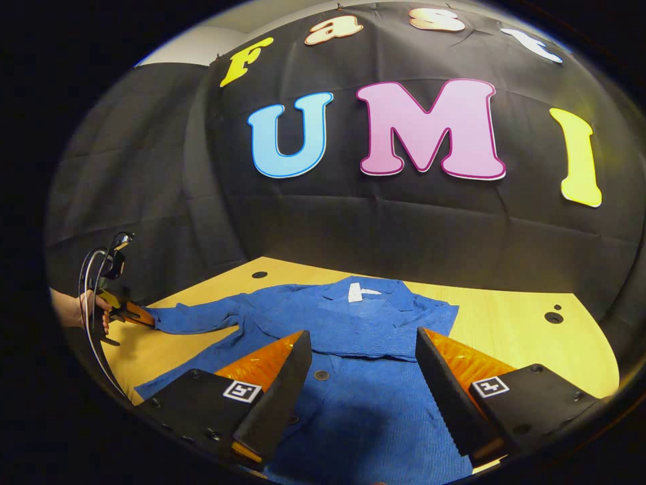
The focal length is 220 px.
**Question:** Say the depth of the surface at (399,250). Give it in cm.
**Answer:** Roughly 55.6 cm

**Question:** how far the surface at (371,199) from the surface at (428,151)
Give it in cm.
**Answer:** Roughly 20.3 cm

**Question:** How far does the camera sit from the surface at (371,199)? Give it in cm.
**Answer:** Roughly 54.0 cm

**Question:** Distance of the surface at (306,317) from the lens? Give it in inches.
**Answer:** Roughly 17.2 in

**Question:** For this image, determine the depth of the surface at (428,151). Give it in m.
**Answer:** Roughly 0.413 m

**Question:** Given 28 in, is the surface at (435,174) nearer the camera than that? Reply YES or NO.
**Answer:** YES

